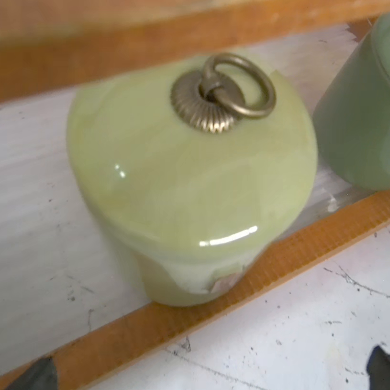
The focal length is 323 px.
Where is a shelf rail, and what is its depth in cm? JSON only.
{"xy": [60, 14], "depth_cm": 3.8}
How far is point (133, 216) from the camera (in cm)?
8.5
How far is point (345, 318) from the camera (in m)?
0.198
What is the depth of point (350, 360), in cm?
19.0
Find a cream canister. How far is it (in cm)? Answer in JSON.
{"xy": [189, 173], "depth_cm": 8.7}
